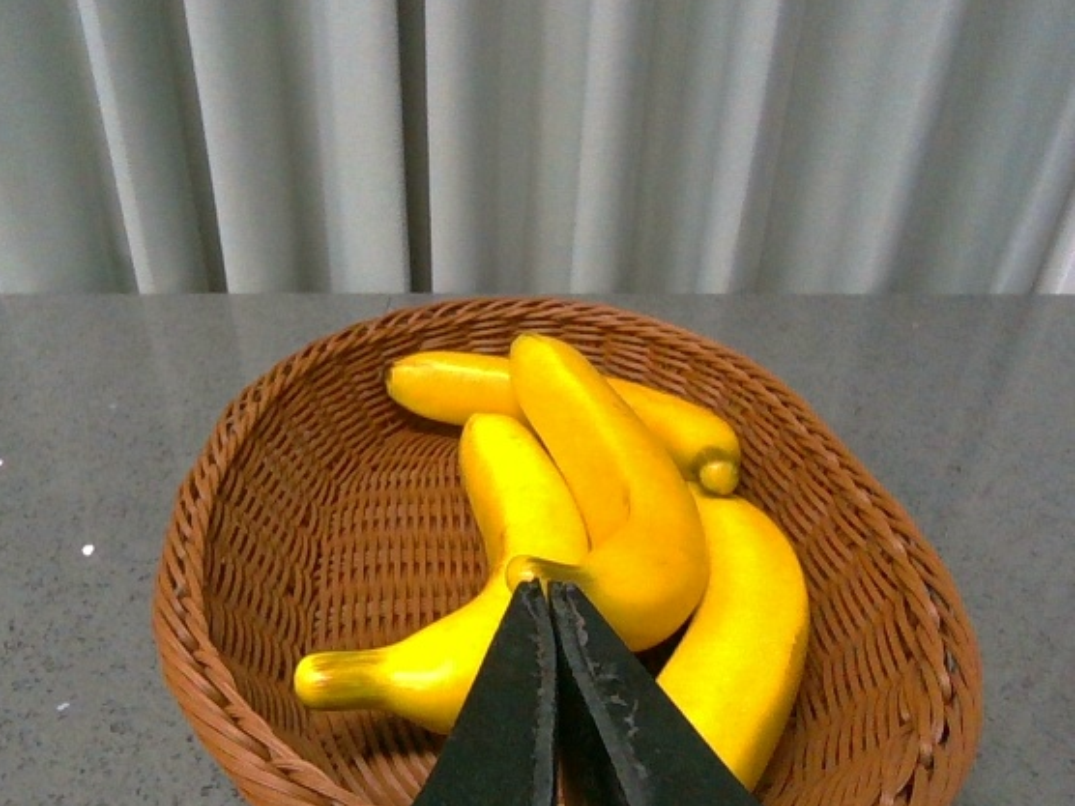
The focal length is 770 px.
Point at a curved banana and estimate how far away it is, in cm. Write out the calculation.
Location: (733, 669)
Endpoints: (687, 631), (804, 654)
Span in pixels = √((804 − 687)² + (654 − 631)²) = 119 px
Physical span ≈ 3.8 cm
Distance from the camera = focal length × physical span ÷ span in pixels = 770 × 3.8 ÷ 119 = 24.6 cm
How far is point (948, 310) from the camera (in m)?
0.62
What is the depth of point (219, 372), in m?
0.52
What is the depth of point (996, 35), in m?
0.57
